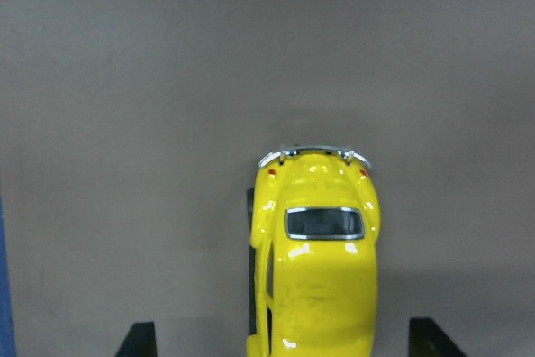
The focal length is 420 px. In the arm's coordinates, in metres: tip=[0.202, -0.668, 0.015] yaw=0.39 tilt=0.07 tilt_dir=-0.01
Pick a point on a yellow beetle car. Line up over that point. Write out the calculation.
Yellow beetle car: at (319, 277)
Where the gripper would land: (279, 329)
Gap right in the image: about 0.011 m
Gap up in the image: about 0.028 m
Image right, in the arm's axes = (cos(yaw), sin(yaw)) = (cos(0.39), sin(0.39)) = (0.925, 0.380)
Image up, in the arm's axes = (-sin(yaw), cos(yaw)) = (-0.380, 0.925)
Move = gap right * image right + gap up * image up = 0.011 * (0.925, 0.380) + 0.028 * (-0.380, 0.925) = (0.000, 0.030) m
Goal = tip + move = (0.202, -0.668) + (0.000, 0.030) = (0.202, -0.638) m
Length of the move = sqrt(0.000^2 + 0.030^2) = 0.030 m
Already lined up (within 0.02 m)? 0.030 >= 0.02, so no
